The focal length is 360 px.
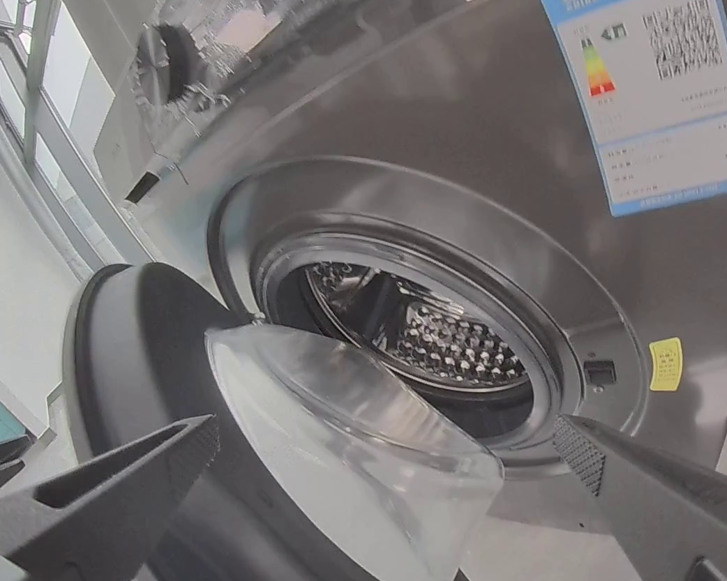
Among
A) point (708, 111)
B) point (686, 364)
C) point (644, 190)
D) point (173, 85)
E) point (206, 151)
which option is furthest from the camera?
point (206, 151)

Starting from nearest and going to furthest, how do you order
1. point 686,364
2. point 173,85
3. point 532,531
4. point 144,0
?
point 686,364, point 173,85, point 532,531, point 144,0

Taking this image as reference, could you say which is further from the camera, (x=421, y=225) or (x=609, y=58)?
(x=421, y=225)

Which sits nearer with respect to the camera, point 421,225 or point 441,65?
point 441,65

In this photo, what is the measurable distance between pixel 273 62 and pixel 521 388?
40.5 centimetres

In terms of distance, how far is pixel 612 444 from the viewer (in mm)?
77

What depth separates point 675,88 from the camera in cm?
9.6

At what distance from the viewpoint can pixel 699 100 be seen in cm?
9.4

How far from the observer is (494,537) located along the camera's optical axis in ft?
1.888

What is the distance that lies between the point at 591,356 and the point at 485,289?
90 mm

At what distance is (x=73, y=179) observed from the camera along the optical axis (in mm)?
2051

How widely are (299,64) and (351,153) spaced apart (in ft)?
0.188

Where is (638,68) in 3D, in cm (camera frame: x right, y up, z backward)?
(10.6, 8.2, -9.9)

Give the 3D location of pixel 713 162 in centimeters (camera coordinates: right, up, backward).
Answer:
(14.6, 4.8, -10.6)

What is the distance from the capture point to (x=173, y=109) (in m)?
0.235

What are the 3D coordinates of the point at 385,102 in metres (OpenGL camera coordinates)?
(0.010, 0.093, -0.163)

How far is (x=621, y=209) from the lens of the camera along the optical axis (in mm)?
142

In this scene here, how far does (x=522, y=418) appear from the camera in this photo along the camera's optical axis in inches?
14.24

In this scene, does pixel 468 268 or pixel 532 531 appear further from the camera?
pixel 532 531

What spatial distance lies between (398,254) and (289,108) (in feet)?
0.387

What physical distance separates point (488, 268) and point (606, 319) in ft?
0.262

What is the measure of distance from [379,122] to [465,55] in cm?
5.8

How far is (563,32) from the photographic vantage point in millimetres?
105
